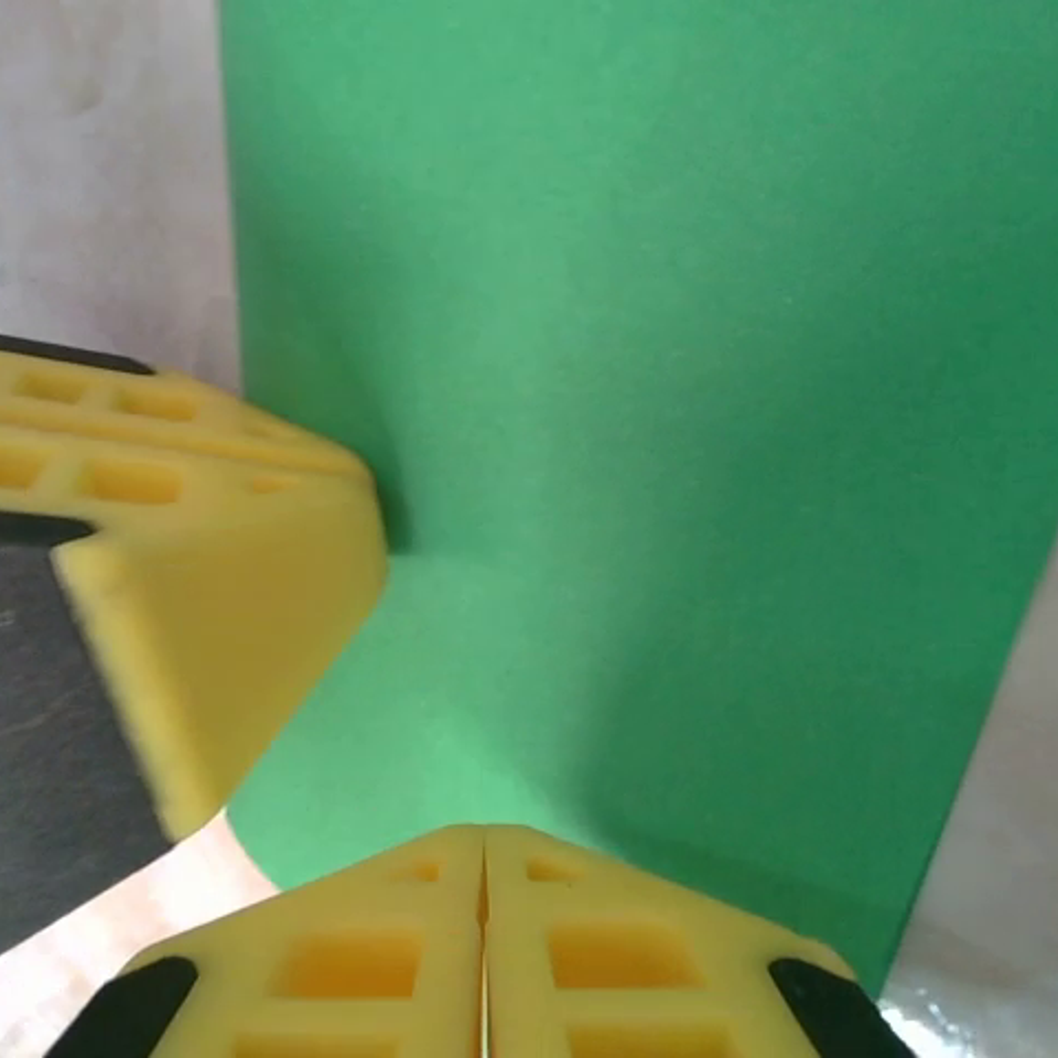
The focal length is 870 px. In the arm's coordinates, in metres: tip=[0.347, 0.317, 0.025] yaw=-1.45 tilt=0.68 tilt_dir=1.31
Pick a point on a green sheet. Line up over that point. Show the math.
Green sheet: pixel (715, 318)
Where the gripper would land: (563, 808)
Gap right in the image ~ 0.018 m
Gap up in the image ~ 0.057 m
Image right, in the arm's axes = (cos(yaw), sin(yaw)) = (cos(-1.45), sin(-1.45)) = (0.121, -0.993)
Image up, in the arm's axes = (-sin(yaw), cos(yaw)) = (0.993, 0.121)
Move = gap right * image right + gap up * image up = 0.018 * (0.121, -0.993) + 0.057 * (0.993, 0.121) = (0.059, -0.011) m
Goal = tip + move = (0.347, 0.317) + (0.059, -0.011) = (0.406, 0.306) m
Length of the move = sqrt(0.059**2 + (-0.011)**2) = 0.060 m
Lined up before the move (within 0.02 m)? 0.060 >= 0.02, so no
